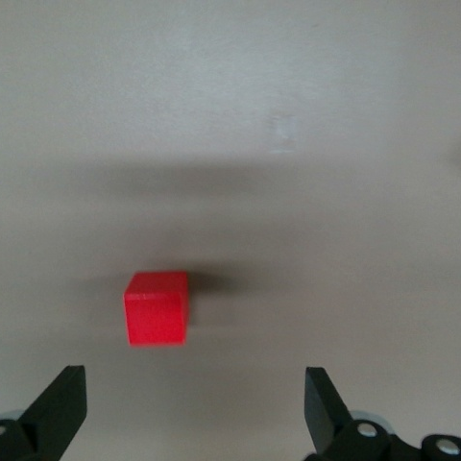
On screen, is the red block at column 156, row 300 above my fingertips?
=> Yep
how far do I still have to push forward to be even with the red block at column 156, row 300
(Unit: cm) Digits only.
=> 14.3
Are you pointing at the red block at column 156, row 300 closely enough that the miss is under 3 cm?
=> Nope
